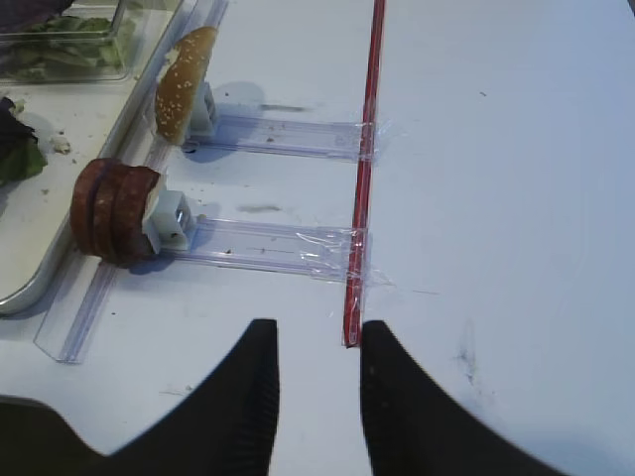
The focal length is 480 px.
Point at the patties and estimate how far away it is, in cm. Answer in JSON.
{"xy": [112, 210], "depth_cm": 28.8}
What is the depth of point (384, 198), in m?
0.364
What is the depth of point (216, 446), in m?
0.068
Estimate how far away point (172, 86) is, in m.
0.328
